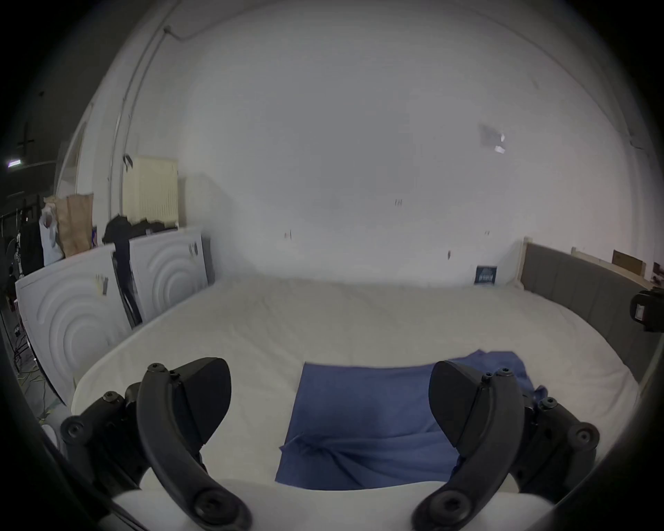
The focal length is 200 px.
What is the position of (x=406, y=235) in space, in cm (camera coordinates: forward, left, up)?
(107.2, -42.5, 17.8)

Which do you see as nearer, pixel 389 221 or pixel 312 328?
pixel 312 328

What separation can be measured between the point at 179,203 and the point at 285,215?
38.49 inches

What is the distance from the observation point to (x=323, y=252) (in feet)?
3.811

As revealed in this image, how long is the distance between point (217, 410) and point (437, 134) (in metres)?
1.358

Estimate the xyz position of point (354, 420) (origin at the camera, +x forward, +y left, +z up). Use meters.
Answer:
(0.315, -0.044, -0.308)

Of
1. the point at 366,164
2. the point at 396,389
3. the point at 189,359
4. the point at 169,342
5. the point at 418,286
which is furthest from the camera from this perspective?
the point at 418,286

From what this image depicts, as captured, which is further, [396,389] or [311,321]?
[311,321]

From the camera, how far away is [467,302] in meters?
0.807

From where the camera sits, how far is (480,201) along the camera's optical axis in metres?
0.948

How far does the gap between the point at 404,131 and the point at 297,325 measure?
1.147 meters

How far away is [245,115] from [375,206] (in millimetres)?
1077

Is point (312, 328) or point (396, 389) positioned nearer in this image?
point (396, 389)

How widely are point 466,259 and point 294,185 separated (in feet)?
3.772

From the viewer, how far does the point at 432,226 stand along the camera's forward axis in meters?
1.036

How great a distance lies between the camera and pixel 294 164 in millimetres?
1052

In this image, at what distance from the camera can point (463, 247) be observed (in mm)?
1037

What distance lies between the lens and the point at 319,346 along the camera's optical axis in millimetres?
553

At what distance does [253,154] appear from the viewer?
106.2 cm

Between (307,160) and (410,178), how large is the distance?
0.597 m

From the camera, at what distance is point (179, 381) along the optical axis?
49 millimetres

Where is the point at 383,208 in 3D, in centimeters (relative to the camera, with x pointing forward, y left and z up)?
(105.3, -28.6, 32.6)

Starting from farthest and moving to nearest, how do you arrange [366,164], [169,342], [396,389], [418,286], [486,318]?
[418,286], [366,164], [486,318], [169,342], [396,389]
